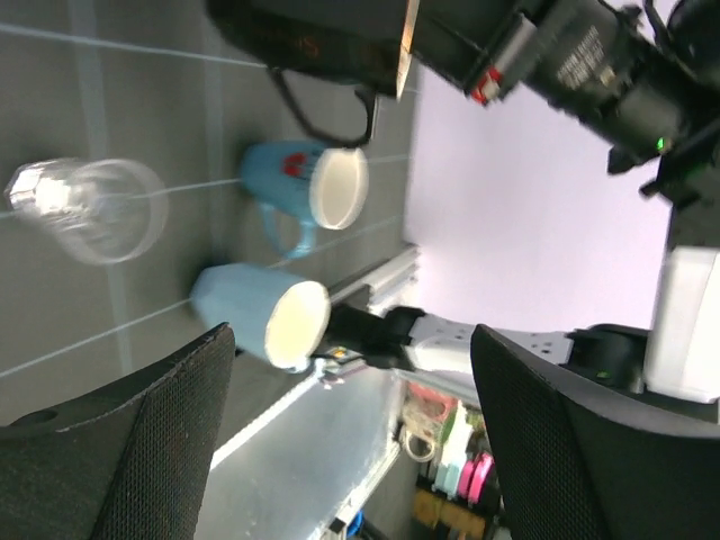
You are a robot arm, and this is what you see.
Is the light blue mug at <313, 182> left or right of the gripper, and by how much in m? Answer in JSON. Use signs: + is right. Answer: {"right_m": -0.036}
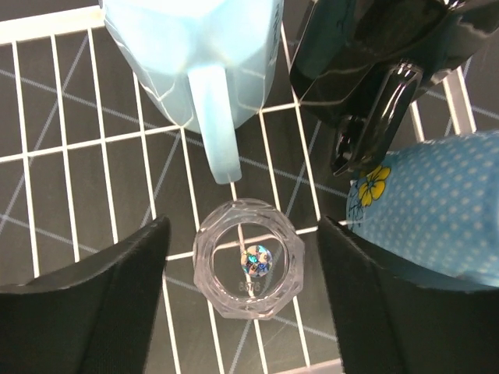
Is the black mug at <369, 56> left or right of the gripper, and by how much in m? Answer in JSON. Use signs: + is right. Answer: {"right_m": 0.055}
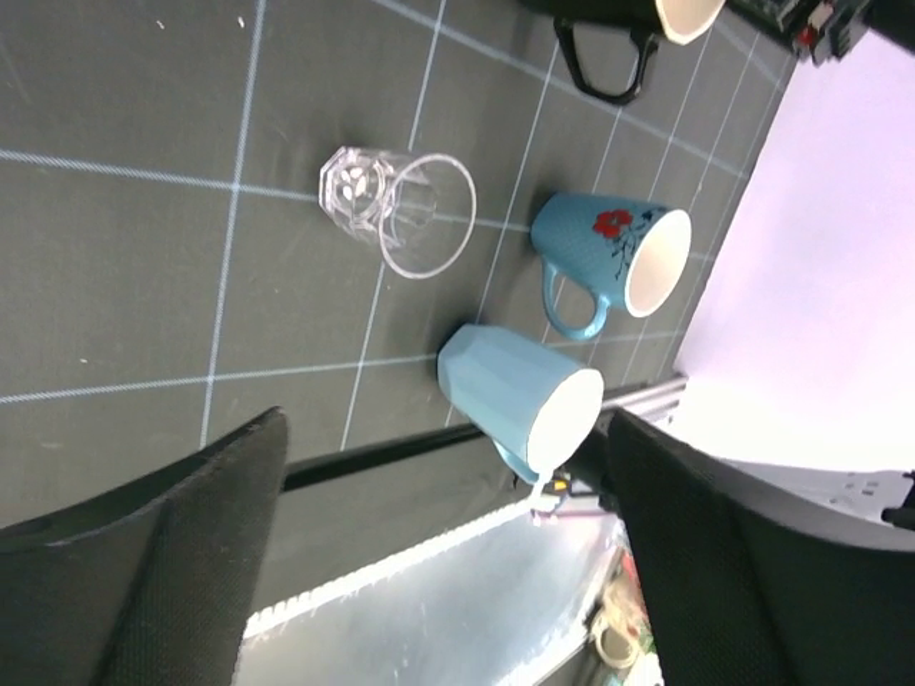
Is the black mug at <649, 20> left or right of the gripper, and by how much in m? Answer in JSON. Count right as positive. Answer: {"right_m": 0.103}
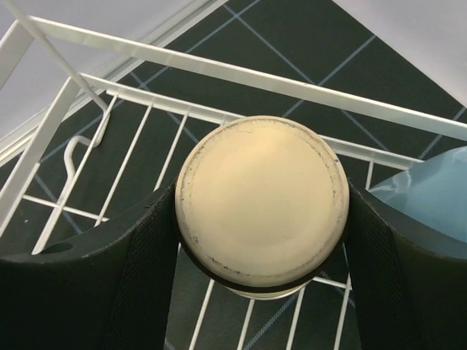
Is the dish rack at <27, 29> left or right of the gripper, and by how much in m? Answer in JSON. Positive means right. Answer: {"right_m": -0.125}
